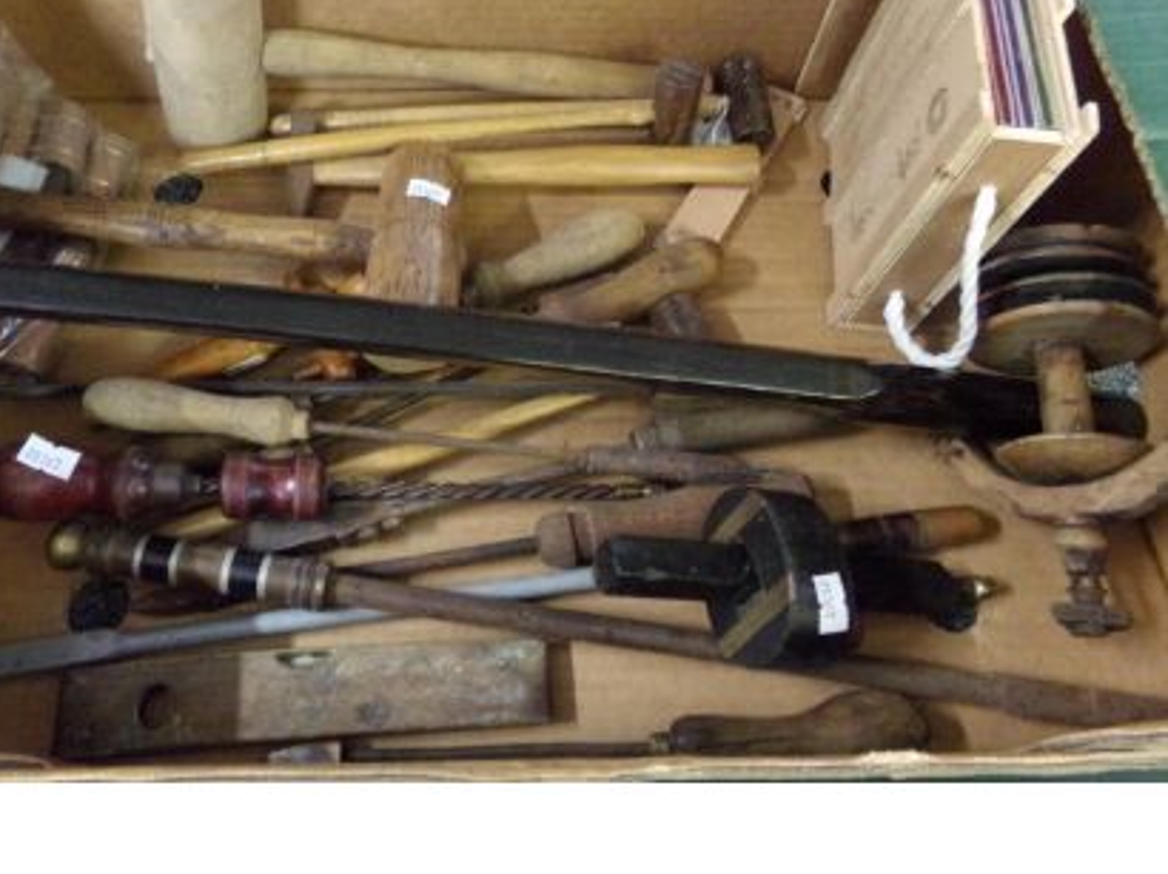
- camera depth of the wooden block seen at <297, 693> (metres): 0.83
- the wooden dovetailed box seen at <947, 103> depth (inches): 32
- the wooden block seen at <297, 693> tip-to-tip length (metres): 0.23
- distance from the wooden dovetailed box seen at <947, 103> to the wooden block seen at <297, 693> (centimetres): 41
